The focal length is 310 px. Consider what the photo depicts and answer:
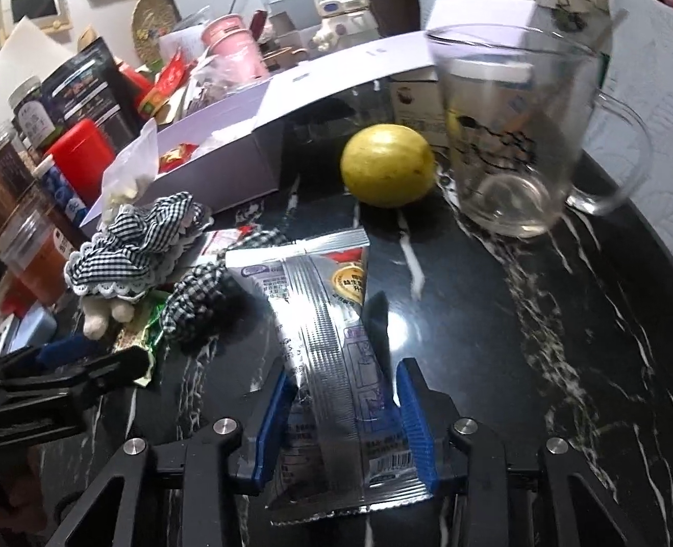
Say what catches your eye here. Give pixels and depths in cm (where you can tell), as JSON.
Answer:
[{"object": "glass mug", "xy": [515, 138]}, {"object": "silver foil pouch", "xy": [321, 316], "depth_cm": 10.2}, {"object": "lemon", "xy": [387, 172], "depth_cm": 17.0}]

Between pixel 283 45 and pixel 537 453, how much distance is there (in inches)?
28.13

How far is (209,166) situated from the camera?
0.777 feet

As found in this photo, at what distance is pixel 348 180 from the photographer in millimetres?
192

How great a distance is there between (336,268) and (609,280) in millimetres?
150

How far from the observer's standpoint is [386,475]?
0.321 feet

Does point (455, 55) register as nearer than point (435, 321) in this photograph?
Yes

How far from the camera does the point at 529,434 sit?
9.8 centimetres

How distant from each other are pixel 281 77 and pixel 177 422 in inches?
15.00

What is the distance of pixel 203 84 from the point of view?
1.324ft

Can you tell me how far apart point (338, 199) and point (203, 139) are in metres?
0.311

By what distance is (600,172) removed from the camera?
179mm

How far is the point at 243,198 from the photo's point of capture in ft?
0.867

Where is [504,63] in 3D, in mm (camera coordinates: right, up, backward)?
(64, 81, -88)

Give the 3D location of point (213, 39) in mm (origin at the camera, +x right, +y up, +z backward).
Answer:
(-218, 410, -405)

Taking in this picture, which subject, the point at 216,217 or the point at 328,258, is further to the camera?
the point at 216,217

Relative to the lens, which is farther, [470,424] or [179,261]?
[179,261]

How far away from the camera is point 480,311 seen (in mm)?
142
